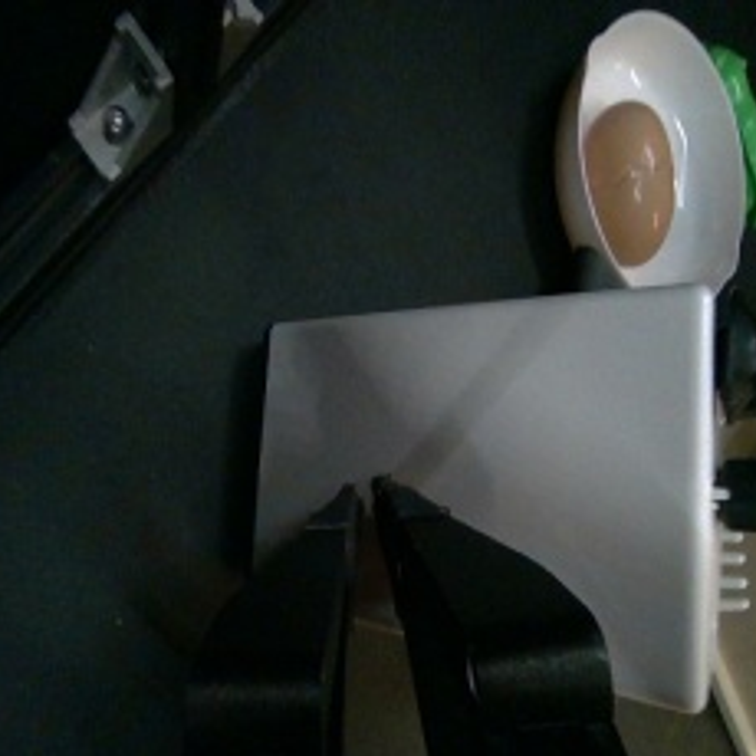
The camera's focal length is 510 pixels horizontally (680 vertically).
The egg has a width of 3.8 cm.
